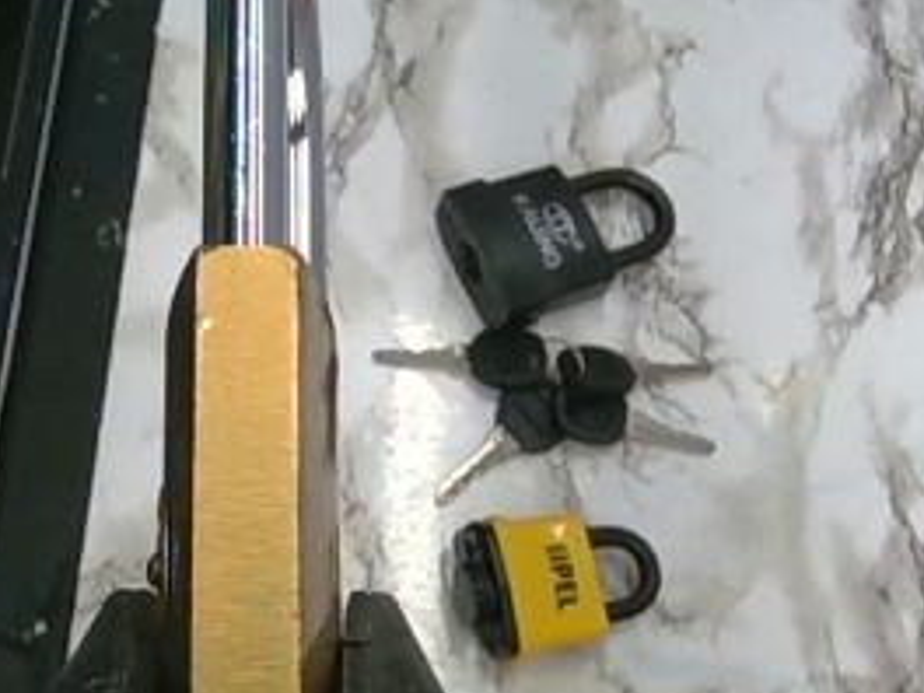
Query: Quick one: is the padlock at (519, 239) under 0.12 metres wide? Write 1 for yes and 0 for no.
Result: 1
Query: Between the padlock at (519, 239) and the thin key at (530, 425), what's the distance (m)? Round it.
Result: approx. 0.07 metres
